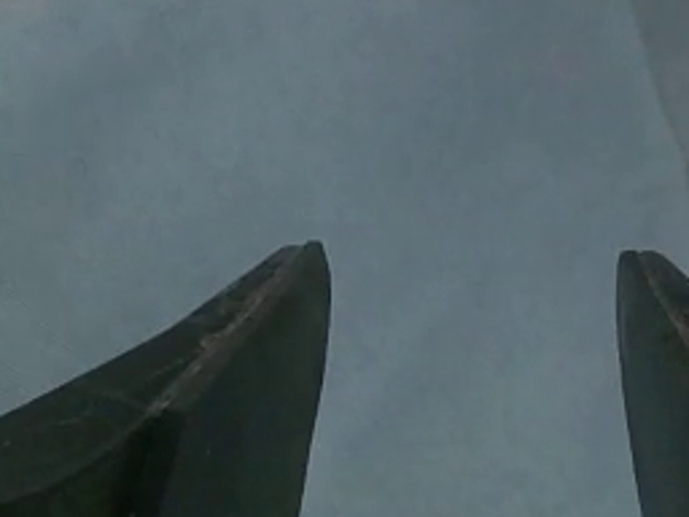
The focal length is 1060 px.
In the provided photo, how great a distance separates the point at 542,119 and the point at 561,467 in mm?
89

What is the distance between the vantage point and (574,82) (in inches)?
10.56

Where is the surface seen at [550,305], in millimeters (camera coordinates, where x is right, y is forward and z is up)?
(53, 269, -12)

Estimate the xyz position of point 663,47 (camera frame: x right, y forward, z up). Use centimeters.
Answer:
(8.5, 26.9, 5.6)

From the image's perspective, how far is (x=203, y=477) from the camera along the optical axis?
97 mm

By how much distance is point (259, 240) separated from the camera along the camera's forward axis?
0.266m

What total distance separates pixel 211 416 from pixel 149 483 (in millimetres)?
16

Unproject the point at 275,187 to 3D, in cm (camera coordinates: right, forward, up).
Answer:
(-1.6, 26.5, 1.8)

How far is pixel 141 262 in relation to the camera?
10.45 inches

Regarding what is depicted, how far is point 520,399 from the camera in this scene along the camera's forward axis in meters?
0.269

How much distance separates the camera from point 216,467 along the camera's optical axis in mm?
100

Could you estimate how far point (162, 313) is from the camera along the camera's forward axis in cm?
26.7

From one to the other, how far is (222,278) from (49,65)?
0.214ft

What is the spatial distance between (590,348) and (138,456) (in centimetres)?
20.2

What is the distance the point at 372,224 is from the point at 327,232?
1.1 cm

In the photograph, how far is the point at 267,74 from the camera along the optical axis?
263mm

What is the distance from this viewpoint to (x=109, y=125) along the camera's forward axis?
26.2cm

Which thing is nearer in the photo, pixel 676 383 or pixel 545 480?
pixel 676 383
